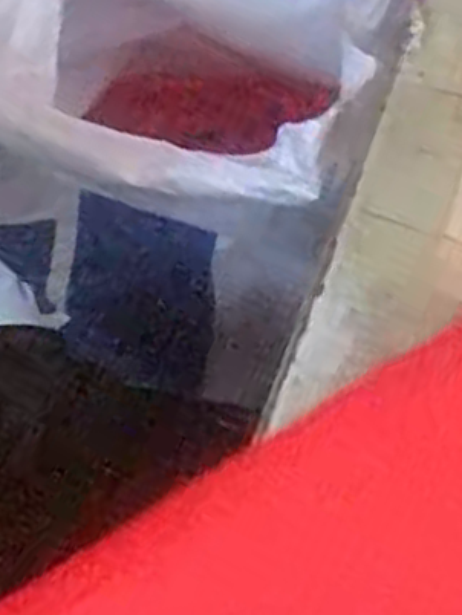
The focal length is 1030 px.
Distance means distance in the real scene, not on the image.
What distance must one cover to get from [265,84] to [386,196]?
1.675 ft

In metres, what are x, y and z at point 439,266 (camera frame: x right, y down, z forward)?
(0.092, -0.018, 0.460)

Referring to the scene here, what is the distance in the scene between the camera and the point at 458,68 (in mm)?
515

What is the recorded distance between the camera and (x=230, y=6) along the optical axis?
841 mm

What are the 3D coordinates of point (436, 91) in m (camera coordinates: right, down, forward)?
(0.103, -0.108, 0.510)

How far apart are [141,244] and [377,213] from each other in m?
0.248

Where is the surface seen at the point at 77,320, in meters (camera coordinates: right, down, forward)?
(-0.105, 0.008, 0.712)

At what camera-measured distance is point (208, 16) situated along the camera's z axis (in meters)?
0.841

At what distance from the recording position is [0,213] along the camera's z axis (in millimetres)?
652

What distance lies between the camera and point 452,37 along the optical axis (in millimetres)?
526

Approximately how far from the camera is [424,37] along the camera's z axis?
526mm

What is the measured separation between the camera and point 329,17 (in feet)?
2.793

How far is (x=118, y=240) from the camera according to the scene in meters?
0.687

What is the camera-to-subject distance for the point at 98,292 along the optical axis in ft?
2.313
